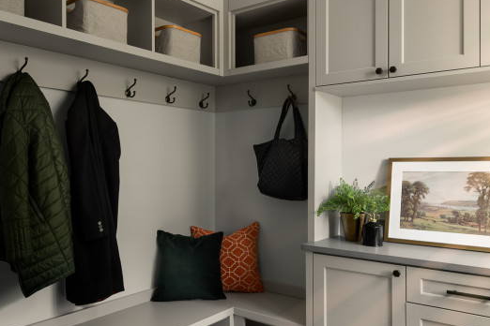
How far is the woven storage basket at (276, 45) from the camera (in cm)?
248.6
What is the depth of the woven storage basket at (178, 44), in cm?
246.7
